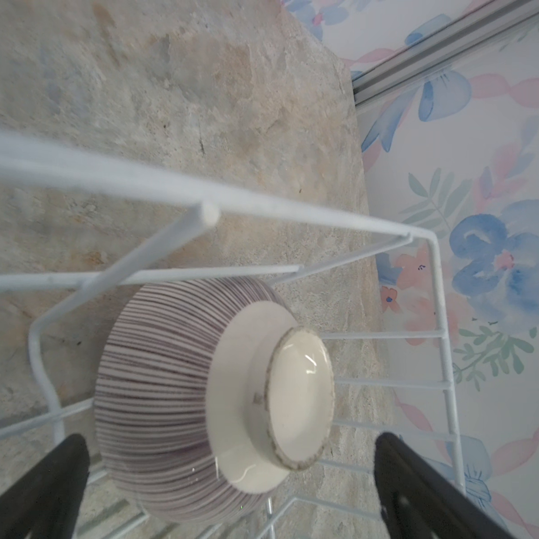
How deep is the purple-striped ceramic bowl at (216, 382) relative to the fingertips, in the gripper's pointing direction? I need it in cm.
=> about 1.5 centimetres
